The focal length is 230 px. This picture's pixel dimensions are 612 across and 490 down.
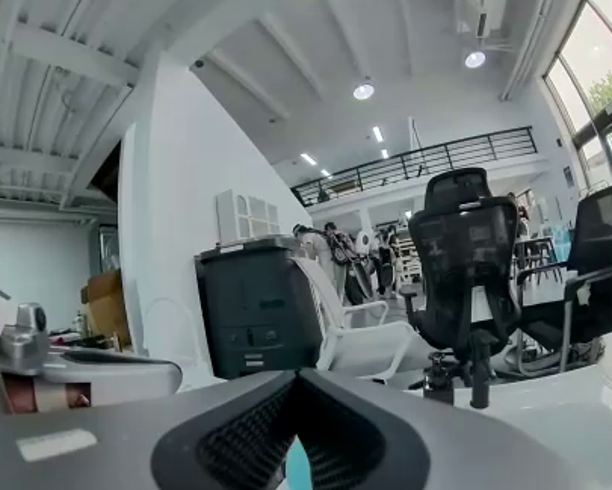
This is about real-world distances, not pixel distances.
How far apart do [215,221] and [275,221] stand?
3.366 ft

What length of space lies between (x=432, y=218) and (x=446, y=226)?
6.5cm

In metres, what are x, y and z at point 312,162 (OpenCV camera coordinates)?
(0.189, -2.455, 6.593)

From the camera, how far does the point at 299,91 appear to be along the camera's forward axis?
570.4cm

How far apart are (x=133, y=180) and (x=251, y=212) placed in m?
1.791

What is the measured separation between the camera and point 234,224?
8.105 feet

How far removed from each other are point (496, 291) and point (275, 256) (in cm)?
102.5

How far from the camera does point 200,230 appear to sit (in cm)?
225.8

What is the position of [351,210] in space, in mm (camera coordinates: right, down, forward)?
(1227, -924, 6083)

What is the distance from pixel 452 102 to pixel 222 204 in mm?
5876

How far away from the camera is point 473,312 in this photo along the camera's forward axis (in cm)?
82.3

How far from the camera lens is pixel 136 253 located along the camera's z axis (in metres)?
0.975

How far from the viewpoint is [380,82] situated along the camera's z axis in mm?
5224

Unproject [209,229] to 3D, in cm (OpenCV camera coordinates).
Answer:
(-106.6, -18.3, 238.8)

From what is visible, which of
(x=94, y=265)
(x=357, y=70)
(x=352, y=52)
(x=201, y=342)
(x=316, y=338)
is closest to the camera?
(x=201, y=342)

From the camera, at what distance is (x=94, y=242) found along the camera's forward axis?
6.719 feet

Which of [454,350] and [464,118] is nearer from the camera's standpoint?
[454,350]

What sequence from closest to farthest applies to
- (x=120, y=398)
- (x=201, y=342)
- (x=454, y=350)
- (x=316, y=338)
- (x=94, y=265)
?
(x=120, y=398) < (x=454, y=350) < (x=201, y=342) < (x=316, y=338) < (x=94, y=265)

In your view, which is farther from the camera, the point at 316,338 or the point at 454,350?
the point at 316,338

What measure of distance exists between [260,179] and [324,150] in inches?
138.35

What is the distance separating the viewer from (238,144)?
3.170 metres

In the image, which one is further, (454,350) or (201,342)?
(201,342)

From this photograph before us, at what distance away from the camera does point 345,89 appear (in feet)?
18.232
